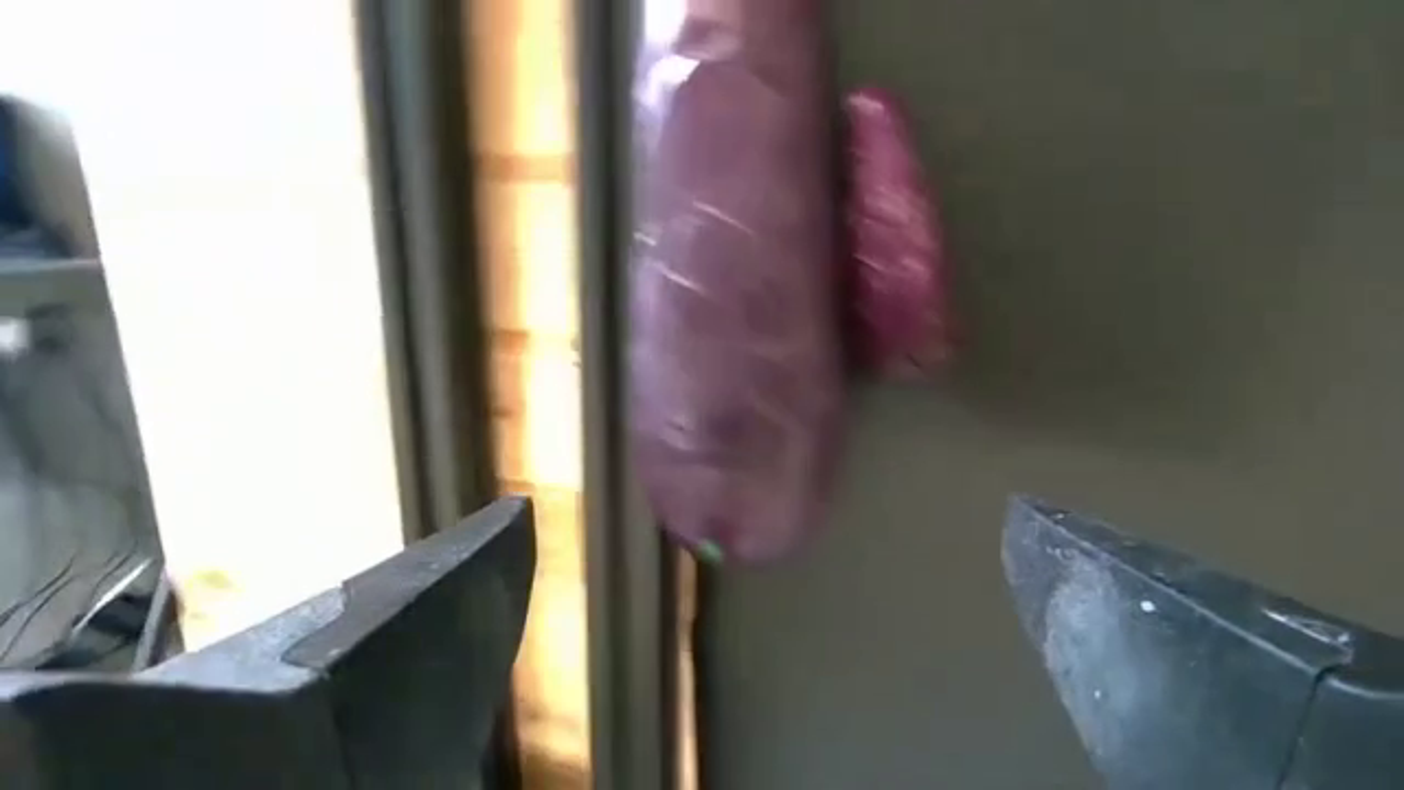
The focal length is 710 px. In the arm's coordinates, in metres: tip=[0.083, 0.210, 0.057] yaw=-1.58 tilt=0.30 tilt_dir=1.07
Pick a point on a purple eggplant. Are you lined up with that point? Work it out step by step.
Purple eggplant: pixel (736, 288)
Where the gripper would land: (803, 467)
Offset right in the picture ≈ -0.013 m
Offset up in the picture ≈ 0.034 m
Picture right, in the arm's axes = (cos(yaw), sin(yaw)) = (cos(-1.58), sin(-1.58)) = (-0.009, -1.000)
Picture up, in the arm's axes = (-sin(yaw), cos(yaw)) = (1.000, -0.009)
Move = offset right × picture right + offset up × picture up = -0.013 × (-0.009, -1.000) + 0.034 × (1.000, -0.009) = (0.034, 0.013) m
New position = tip + move = (0.083, 0.210) + (0.034, 0.013) = (0.117, 0.223) m
Length of the move = √(0.034² + 0.013²) = 0.036 m
Lined up (within 0.02 m)? 0.036 ≥ 0.02, so no
